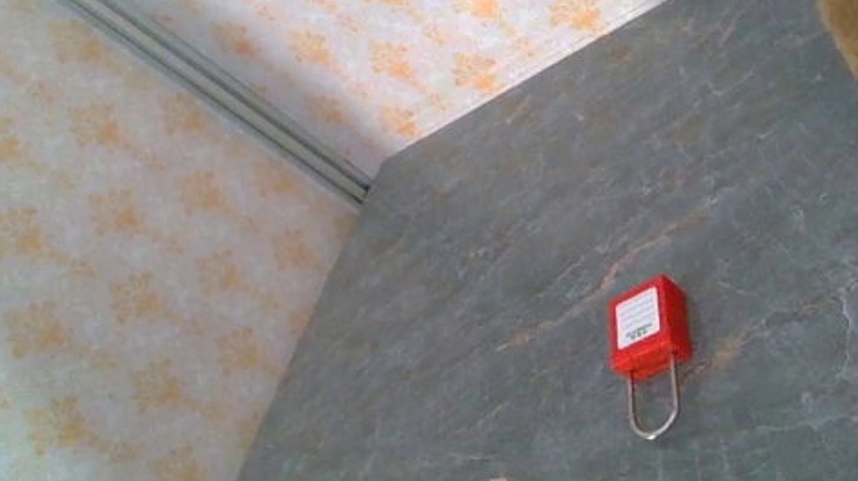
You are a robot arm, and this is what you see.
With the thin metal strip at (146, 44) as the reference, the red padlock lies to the right in the picture.
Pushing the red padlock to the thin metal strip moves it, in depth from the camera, farther
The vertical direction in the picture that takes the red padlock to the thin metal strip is up.
